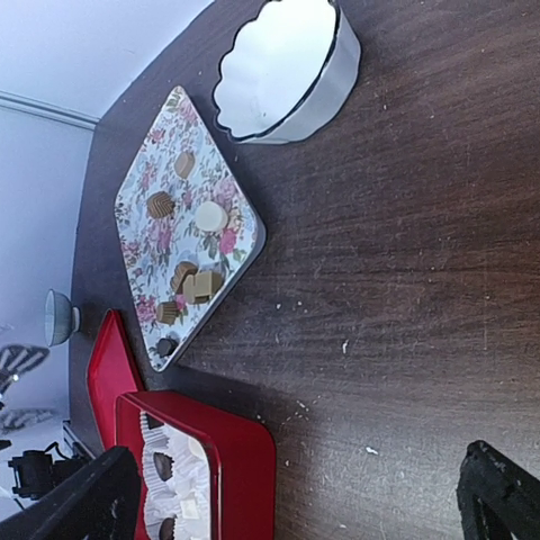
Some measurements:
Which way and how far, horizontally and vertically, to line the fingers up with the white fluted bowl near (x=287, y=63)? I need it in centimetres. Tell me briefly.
Approximately 0.7 centimetres left and 13.0 centimetres up.
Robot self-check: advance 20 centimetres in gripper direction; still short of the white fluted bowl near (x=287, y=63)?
Yep
